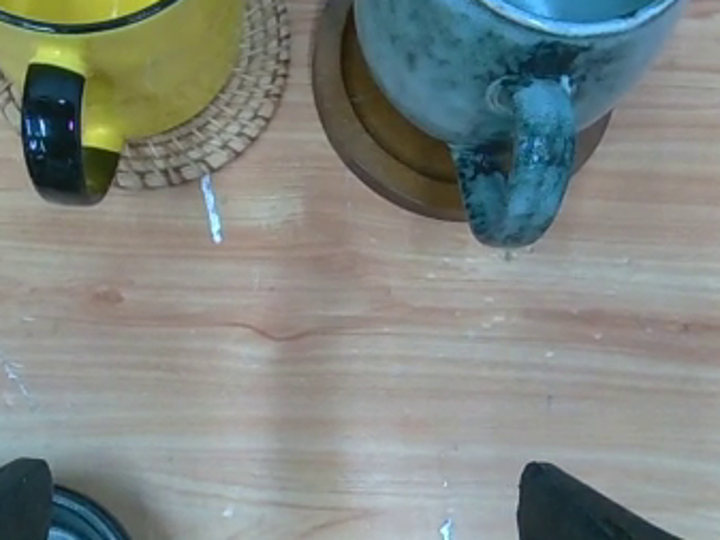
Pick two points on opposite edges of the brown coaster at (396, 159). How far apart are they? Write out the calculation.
Actual span ≈ 8.1 cm
Opposite edges: (320, 13), (424, 214)
Apparent span = √((424 - 320)² + (214 - 13)²) = 226 px
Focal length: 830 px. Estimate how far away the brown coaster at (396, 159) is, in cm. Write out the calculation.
Distance from the camera = focal length × actual span / apparent span = 830 × 8.1 / 226 = 29.7 cm
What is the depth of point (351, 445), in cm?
28.9
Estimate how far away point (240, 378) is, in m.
0.29
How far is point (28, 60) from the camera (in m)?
0.22
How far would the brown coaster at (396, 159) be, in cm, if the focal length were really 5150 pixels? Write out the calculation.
Distance from the camera = focal length × actual span / apparent span = 5150 × 8.1 / 226 = 184.6 cm
